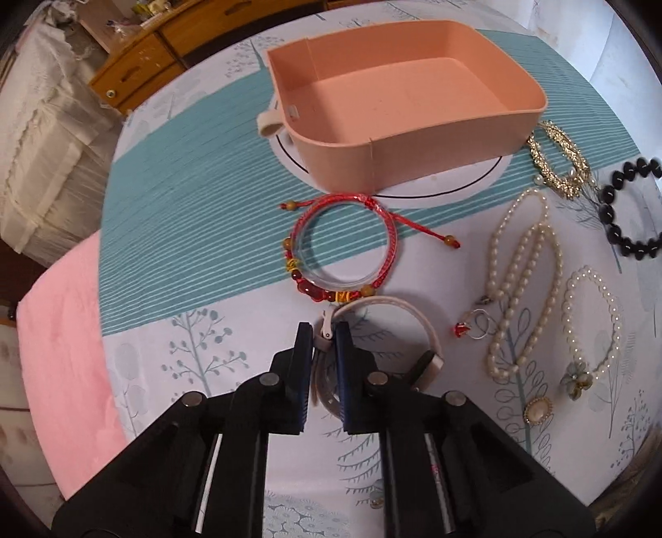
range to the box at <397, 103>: 6.3 inches
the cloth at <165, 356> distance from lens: 6.0 inches
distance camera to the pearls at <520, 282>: 4.5 inches
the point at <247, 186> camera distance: 6.7 inches
